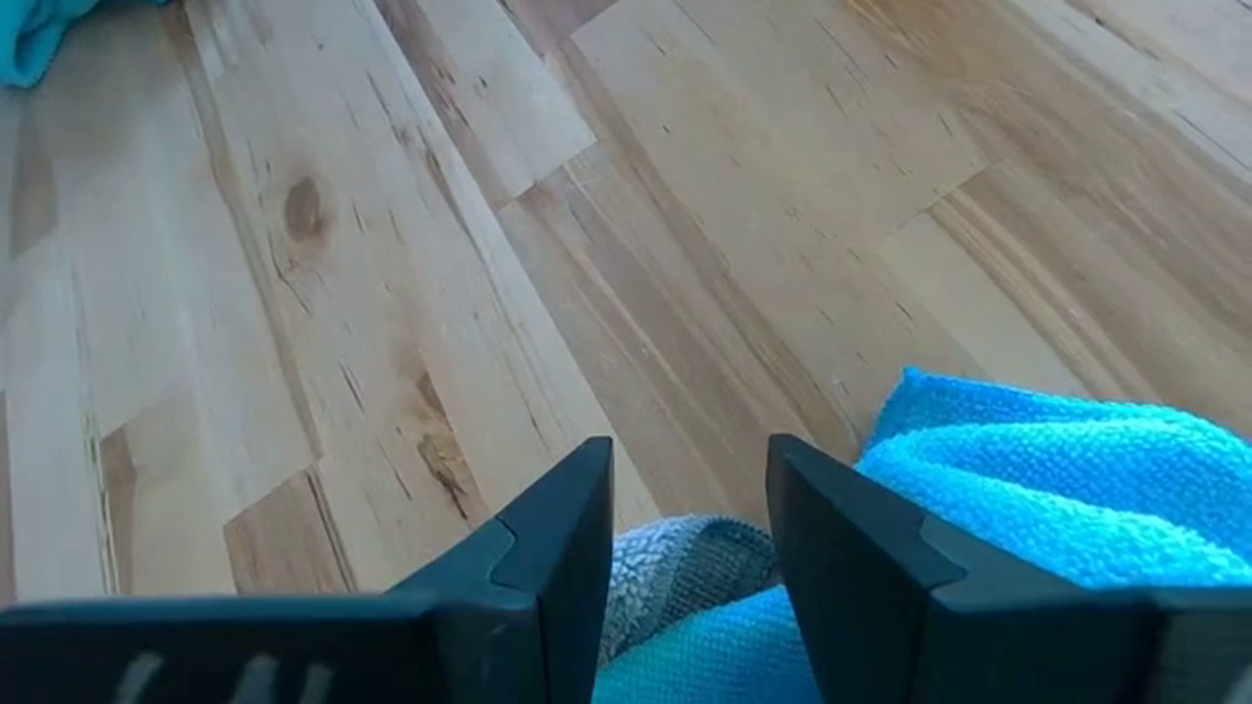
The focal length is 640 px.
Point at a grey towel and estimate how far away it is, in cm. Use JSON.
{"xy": [693, 560], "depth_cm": 14.1}
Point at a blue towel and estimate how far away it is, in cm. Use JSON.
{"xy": [1098, 485], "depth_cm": 12.0}
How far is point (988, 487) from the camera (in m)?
0.11
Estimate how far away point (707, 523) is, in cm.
14.5
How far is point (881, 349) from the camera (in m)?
0.16
